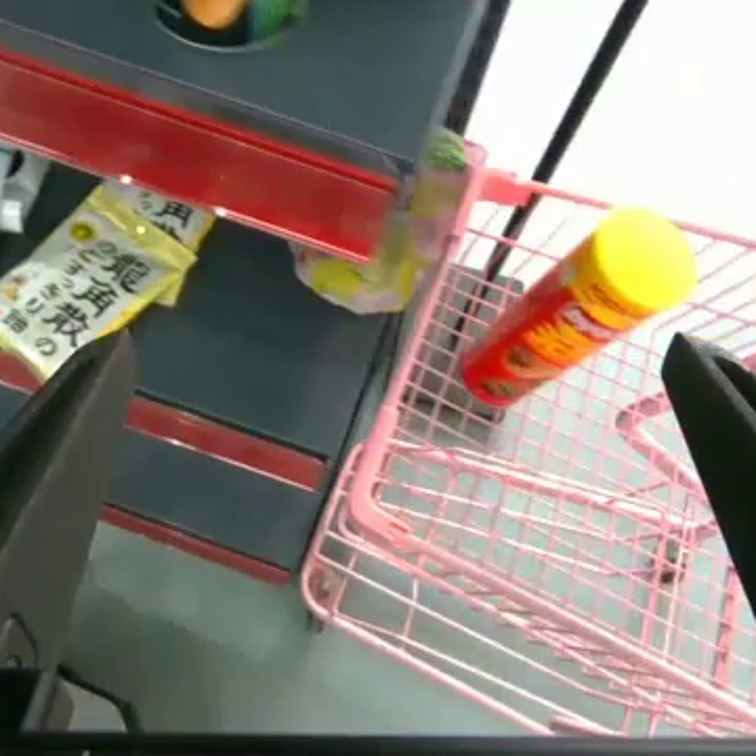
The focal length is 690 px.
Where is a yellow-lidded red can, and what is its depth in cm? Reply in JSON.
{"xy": [624, 276], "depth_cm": 40.9}
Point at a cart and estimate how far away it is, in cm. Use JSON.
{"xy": [540, 565], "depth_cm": 116.9}
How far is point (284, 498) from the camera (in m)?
1.04
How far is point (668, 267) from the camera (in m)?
0.42
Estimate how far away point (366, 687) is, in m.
1.07
